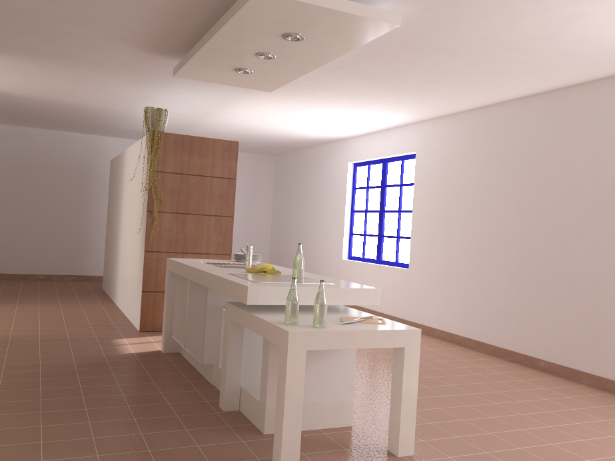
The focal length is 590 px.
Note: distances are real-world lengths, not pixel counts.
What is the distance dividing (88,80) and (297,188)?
16.0ft

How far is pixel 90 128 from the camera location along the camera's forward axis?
9.38m

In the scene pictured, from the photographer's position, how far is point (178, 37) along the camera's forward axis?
443 centimetres

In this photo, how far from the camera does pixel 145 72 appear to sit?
5.54 m

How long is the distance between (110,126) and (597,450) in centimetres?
783

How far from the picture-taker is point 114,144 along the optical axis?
10209 mm

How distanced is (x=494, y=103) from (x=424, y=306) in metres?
2.40

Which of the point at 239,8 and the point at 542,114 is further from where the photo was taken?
the point at 542,114

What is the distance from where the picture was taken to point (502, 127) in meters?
5.84

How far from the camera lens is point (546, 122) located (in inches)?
210

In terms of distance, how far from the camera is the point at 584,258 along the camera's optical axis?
4.90 meters

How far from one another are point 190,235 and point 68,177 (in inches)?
192

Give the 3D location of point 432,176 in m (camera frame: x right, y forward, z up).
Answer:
(1.45, 6.85, 0.63)

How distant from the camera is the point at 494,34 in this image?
395 centimetres

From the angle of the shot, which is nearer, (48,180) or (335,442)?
(335,442)

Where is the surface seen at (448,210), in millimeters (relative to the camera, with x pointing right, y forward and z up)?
(1564, 6542, 225)

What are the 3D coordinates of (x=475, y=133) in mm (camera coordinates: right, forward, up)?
(1766, 6209, 1020)

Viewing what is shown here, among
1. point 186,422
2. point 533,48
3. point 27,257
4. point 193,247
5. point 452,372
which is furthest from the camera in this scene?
point 27,257

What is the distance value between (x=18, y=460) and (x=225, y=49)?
9.40 feet

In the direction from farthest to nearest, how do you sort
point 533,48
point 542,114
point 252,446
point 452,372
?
point 542,114, point 452,372, point 533,48, point 252,446

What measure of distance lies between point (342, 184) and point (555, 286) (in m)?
4.23

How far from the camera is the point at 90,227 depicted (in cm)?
1009

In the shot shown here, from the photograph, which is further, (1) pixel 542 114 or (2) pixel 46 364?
(1) pixel 542 114
